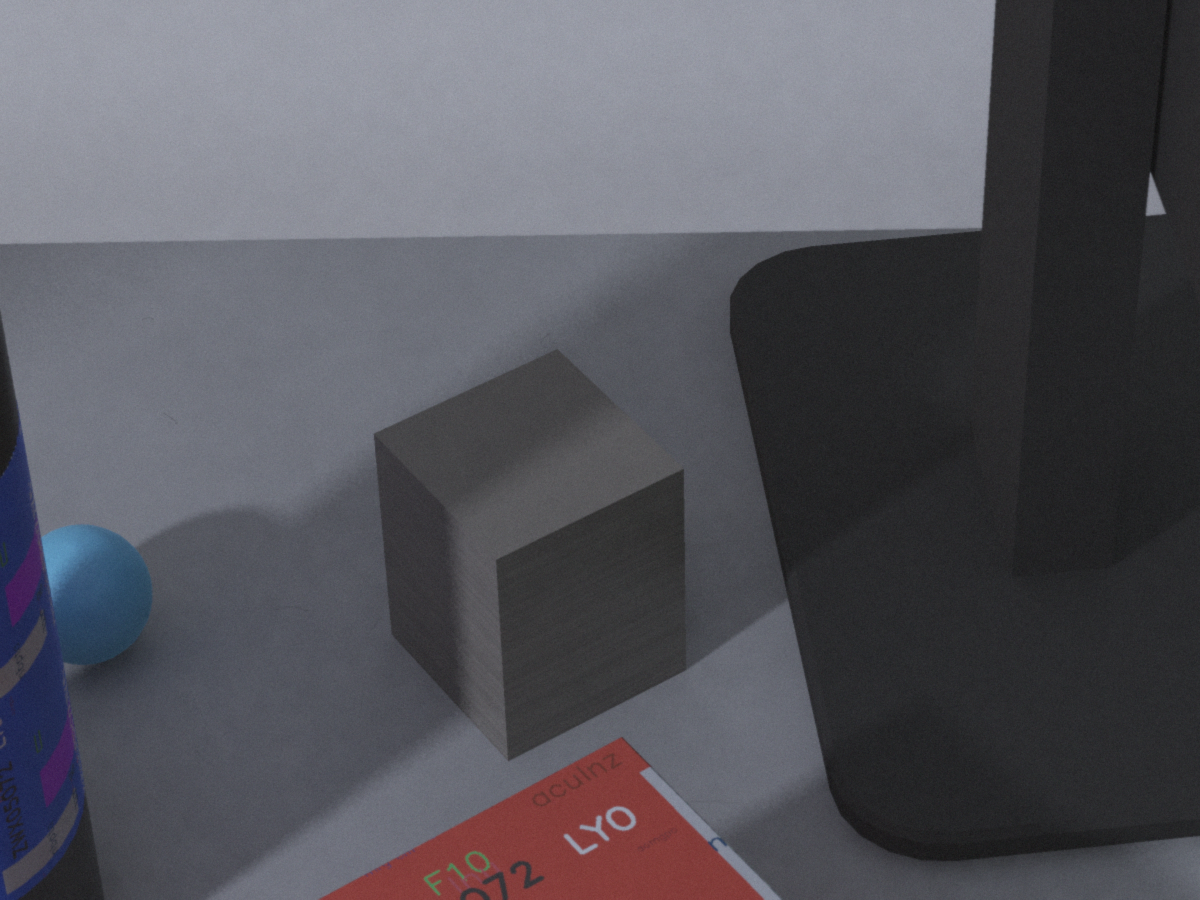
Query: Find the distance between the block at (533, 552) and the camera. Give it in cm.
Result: 82.5
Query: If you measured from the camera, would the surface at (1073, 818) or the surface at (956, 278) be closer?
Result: surface at (1073, 818)
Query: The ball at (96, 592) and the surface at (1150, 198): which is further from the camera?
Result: surface at (1150, 198)
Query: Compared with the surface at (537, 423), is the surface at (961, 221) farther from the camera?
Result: yes
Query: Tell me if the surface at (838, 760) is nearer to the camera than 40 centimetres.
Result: no
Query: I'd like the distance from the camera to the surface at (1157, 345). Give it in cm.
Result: 95.5
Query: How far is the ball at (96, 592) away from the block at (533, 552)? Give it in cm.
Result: 11.5
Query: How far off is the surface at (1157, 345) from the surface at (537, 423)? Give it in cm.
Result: 19.3
